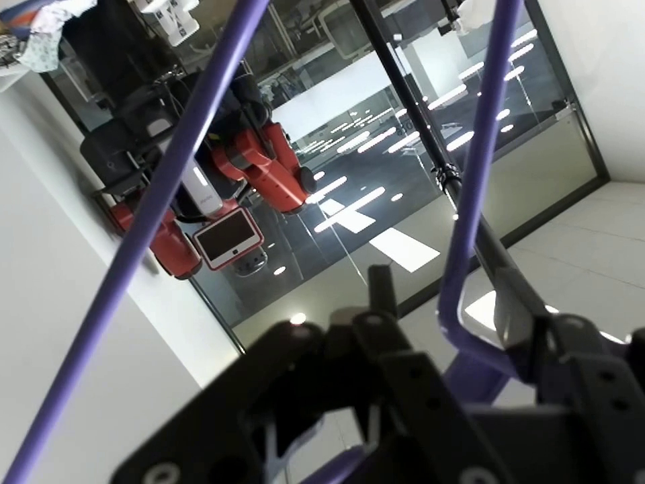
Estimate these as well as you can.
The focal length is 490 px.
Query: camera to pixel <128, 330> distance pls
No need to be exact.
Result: 191 cm
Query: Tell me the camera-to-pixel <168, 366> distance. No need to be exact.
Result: 198 cm
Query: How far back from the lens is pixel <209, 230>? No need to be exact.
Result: 217 cm
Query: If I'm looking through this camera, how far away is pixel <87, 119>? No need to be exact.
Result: 265 cm
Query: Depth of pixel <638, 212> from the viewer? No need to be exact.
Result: 271 cm
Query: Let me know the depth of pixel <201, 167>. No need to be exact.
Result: 216 cm
